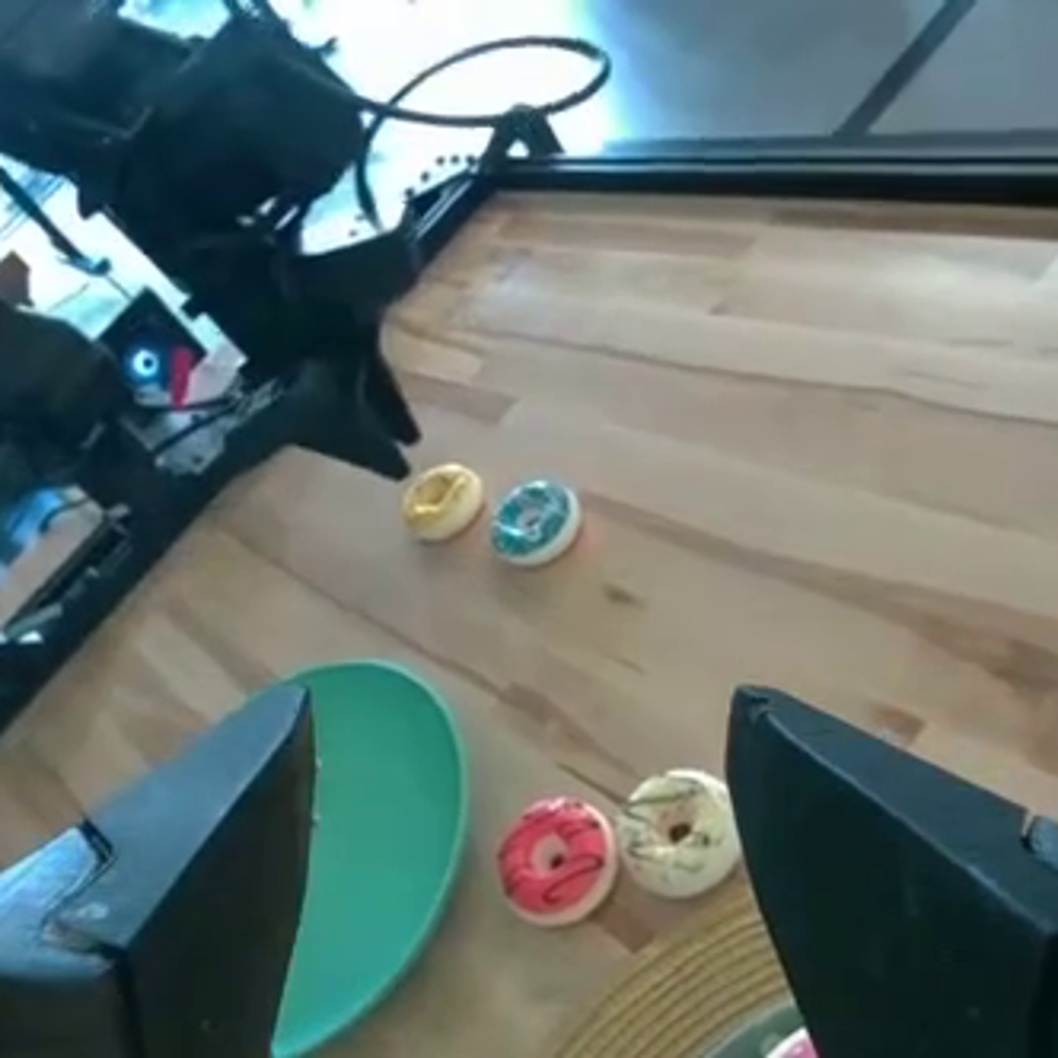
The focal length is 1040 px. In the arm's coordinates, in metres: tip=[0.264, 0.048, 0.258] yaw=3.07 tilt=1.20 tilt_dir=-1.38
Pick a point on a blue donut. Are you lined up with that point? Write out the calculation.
Blue donut: pixel (540, 521)
Where the gripper would land, going straight down: below the picture
Error right in the picture ≈ -0.124 m
Error up in the picture ≈ 0.324 m
Picture right, in the arm's axes = (cos(yaw), sin(yaw)) = (cos(3.07), sin(3.07)) = (-0.997, 0.072)
Picture up, in the arm's axes = (-sin(yaw), cos(yaw)) = (-0.072, -0.997)
Move = error right × picture right + error up × picture up = -0.124 × (-0.997, 0.072) + 0.324 × (-0.072, -0.997) = (0.100, -0.332) m
New position = tip + move = (0.264, 0.048) + (0.100, -0.332) = (0.364, -0.284) m
Length of the move = √(0.100² + (-0.332)²) = 0.347 m
Lined up (within 0.02 m)? 0.347 ≥ 0.02, so no
